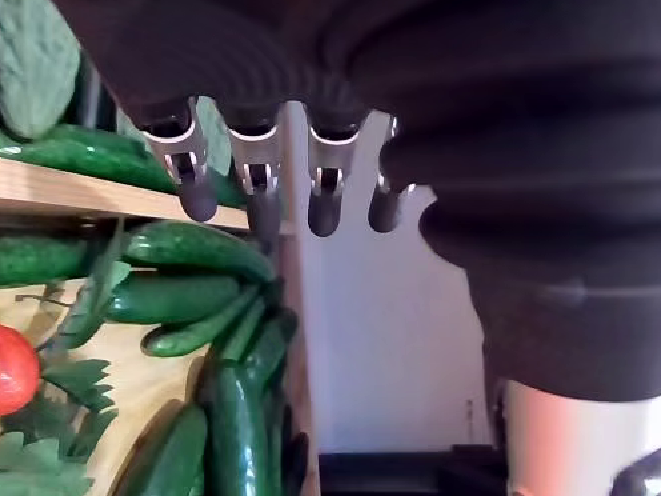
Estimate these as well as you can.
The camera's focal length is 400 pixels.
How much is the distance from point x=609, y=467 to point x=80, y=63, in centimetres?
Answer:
28.3 cm.
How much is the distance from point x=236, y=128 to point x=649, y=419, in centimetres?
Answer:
12.6 cm.
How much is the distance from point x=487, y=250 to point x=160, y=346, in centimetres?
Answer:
29.0 cm.
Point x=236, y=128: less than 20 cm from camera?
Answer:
Yep.
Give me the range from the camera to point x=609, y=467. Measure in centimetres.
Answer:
6.8 cm.
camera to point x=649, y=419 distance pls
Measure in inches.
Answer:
2.3 in.
